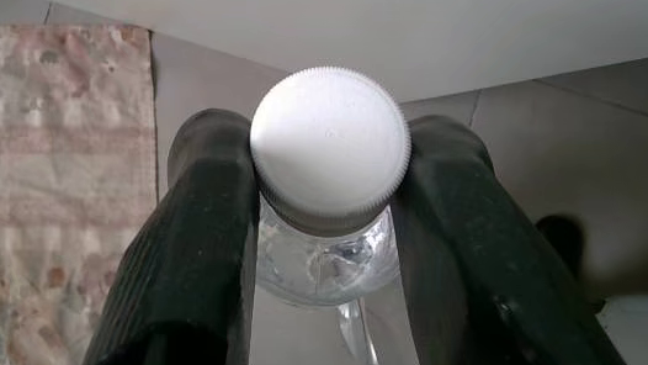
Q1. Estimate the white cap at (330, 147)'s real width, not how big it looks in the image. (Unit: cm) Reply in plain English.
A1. The estimated width of the white cap at (330, 147) is 2.6 cm.

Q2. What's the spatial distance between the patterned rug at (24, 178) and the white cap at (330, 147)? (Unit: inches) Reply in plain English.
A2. Measured in 3D, the distance from the patterned rug at (24, 178) to the white cap at (330, 147) is 26.7 in.

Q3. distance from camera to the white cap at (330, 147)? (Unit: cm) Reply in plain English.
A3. In this image, the depth of the white cap at (330, 147) is roughly 8.1 cm.

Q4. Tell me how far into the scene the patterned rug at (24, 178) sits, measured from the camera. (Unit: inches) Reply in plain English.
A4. From where the picture was taken, the patterned rug at (24, 178) is about 25.8 in away.

